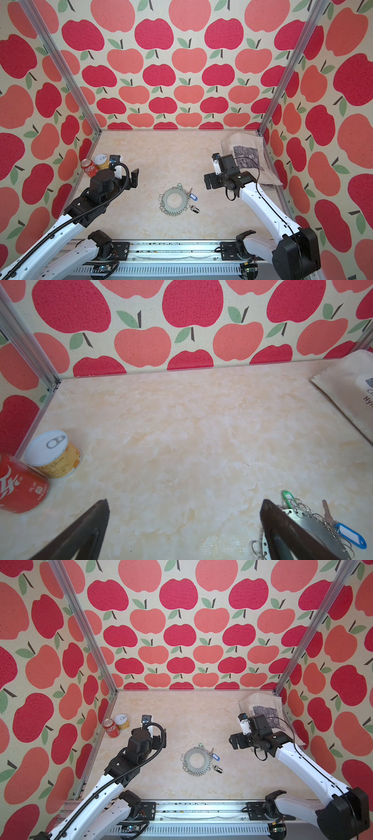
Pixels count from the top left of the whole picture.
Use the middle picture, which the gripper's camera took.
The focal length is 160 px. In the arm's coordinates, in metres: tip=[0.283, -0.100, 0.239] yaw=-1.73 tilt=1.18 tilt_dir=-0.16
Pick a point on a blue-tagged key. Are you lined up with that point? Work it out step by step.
Blue-tagged key: at (351, 536)
Going straight down, the gripper lands at: (183, 542)
Offset right in the picture ≈ 0.301 m
Offset up in the picture ≈ 0.008 m
Picture right, in the arm's axes = (cos(yaw), sin(yaw)) = (cos(-1.73), sin(-1.73)) = (-0.159, -0.987)
Picture up, in the arm's axes = (-sin(yaw), cos(yaw)) = (0.987, -0.159)
Move = offset right × picture right + offset up × picture up = 0.301 × (-0.159, -0.987) + 0.008 × (0.987, -0.159) = (-0.040, -0.298) m
Target = tip + move = (0.283, -0.100) + (-0.040, -0.298) = (0.243, -0.398) m
Distance to move = √((-0.040)² + (-0.298)²) = 0.301 m
Lined up (within 0.02 m)? 0.301 ≥ 0.02, so no
